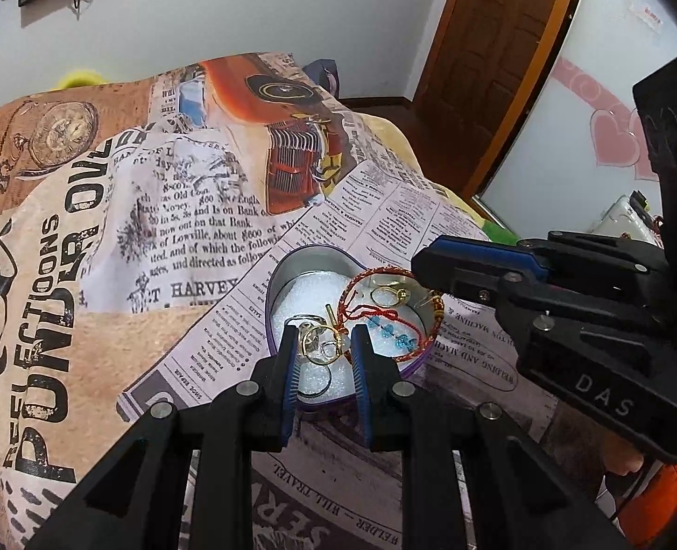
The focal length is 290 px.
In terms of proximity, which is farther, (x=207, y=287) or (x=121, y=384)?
(x=207, y=287)

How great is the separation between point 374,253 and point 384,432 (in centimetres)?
16.3

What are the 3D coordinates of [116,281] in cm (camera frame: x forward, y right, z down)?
(14.6, -14.5, 0.6)

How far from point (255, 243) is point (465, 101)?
1875 millimetres

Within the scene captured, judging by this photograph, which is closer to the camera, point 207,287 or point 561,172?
point 207,287

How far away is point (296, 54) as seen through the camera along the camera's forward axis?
1.133 metres

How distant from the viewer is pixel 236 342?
6.41 inches

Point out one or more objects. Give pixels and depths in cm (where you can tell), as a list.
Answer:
- red-and-gold braided bracelet [390, 277]
- gold ring [320, 349]
- heart-shaped tin [280, 283]: 16.5 cm
- newspaper-print blanket [108, 260]: 14.4 cm

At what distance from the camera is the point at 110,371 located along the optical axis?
12.1cm

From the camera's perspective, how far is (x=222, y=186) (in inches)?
8.19

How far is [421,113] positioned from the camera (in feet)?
5.879

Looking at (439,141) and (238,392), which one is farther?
(439,141)

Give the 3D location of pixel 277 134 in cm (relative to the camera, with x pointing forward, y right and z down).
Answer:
(28.0, -6.5, -15.2)

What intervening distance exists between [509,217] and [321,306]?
1193mm

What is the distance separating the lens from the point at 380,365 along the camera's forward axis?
0.095 m

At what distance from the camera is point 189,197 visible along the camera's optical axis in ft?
0.646

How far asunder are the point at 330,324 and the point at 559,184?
43.86 inches

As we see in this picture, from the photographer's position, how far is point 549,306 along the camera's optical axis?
0.238 feet
